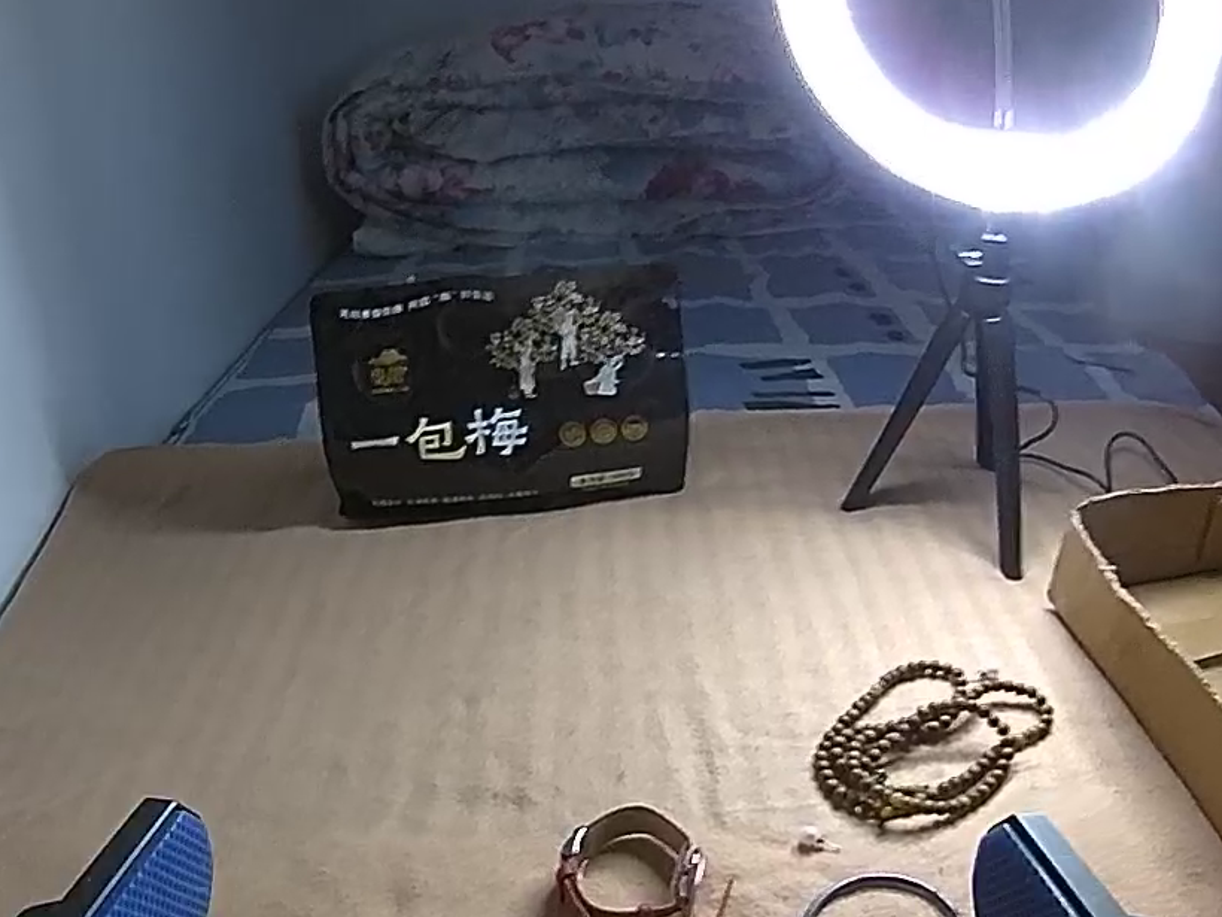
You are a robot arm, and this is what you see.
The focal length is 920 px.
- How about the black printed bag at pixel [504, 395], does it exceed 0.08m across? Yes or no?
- yes
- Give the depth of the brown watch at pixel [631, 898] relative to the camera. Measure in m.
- 0.342m
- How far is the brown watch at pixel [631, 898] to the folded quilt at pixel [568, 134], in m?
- 1.028m
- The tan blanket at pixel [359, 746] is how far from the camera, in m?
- 0.419m
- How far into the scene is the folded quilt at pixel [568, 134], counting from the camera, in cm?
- 111.3cm
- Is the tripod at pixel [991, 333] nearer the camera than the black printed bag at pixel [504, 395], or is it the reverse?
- the tripod
